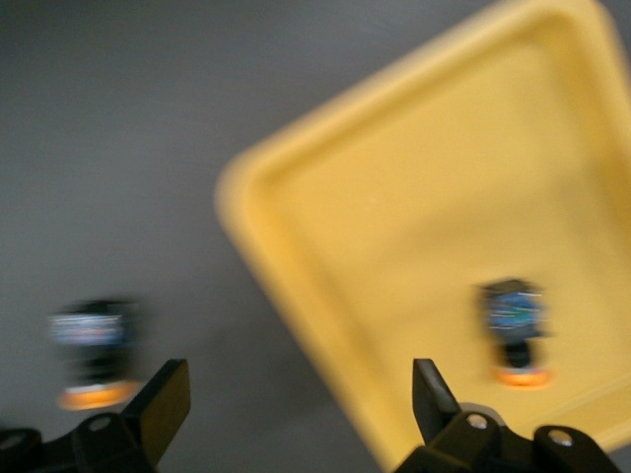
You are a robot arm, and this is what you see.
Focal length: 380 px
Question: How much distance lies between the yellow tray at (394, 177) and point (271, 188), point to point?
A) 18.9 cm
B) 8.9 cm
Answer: B

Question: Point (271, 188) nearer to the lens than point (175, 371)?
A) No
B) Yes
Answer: A

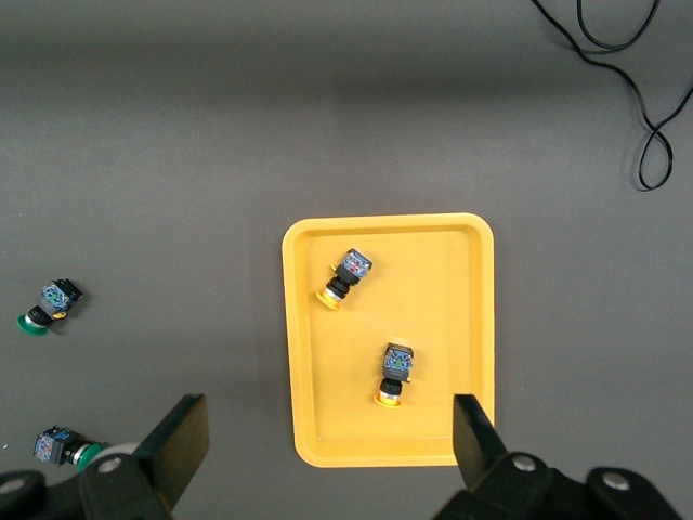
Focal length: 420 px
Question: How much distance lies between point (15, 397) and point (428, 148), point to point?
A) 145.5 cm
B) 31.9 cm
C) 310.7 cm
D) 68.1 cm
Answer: D

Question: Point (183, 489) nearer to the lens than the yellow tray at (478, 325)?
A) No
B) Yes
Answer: B

